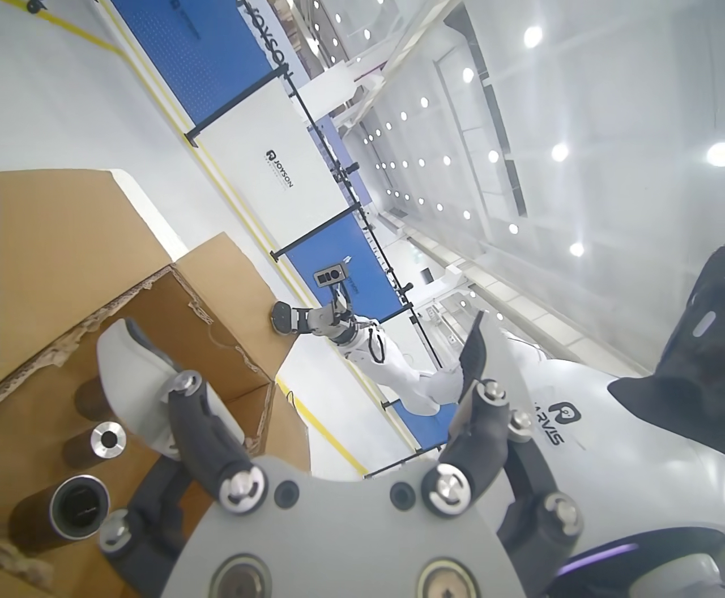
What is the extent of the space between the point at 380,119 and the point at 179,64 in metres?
6.158

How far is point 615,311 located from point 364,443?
17.447ft

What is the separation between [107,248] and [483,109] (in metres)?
6.555

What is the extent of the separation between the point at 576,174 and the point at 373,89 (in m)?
4.669

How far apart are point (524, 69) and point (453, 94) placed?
5.035 feet

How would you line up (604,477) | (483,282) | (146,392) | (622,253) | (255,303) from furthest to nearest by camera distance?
(483,282)
(622,253)
(255,303)
(604,477)
(146,392)

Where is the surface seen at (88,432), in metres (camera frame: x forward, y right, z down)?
(0.260, -0.265, 0.132)

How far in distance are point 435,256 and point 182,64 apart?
21.241 feet

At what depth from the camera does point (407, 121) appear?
6.737 meters

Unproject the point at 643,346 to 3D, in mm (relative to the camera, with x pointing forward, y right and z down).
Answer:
(4554, 5399, 767)

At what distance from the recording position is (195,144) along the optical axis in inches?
100.58

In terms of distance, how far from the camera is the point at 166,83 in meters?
2.294

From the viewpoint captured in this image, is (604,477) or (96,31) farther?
(96,31)

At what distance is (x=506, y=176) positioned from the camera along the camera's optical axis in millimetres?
5310

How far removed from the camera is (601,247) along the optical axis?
4392 mm

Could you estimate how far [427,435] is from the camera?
13.297 ft

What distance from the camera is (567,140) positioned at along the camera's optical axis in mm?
4027

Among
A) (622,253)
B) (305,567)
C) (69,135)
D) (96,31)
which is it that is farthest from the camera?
(622,253)

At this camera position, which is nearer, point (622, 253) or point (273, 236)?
point (273, 236)

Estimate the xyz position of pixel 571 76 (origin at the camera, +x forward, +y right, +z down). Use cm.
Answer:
(351.4, 321.4, -325.1)

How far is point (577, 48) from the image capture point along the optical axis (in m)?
3.257

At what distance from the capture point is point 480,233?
6.727 m
